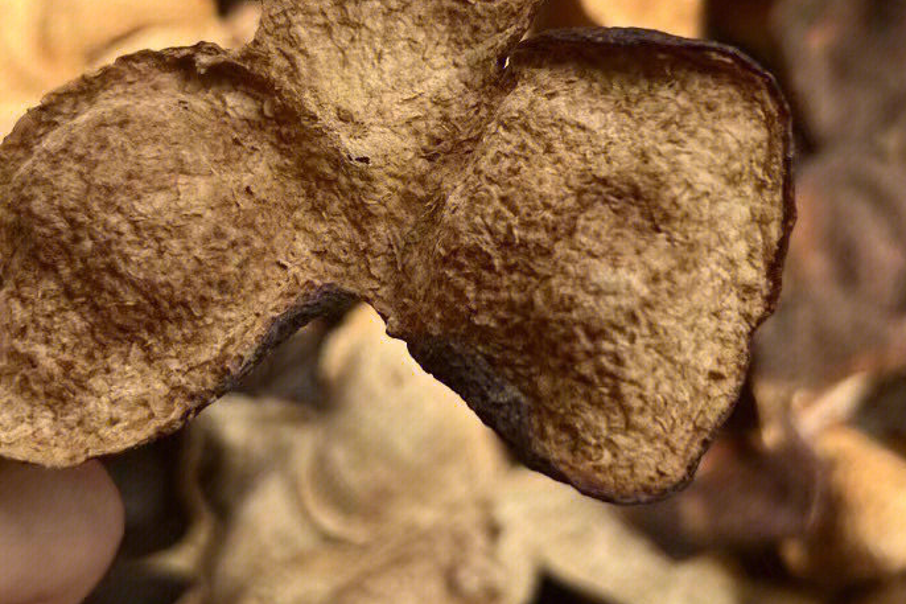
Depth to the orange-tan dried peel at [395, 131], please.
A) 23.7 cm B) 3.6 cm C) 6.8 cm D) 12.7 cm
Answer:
A)
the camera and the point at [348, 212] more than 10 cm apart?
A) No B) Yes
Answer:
B)
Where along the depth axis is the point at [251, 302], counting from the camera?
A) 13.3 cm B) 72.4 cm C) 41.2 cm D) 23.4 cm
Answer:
D)
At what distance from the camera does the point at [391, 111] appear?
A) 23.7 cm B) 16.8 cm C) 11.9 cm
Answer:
A)
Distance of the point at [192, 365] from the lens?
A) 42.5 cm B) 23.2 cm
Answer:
B)
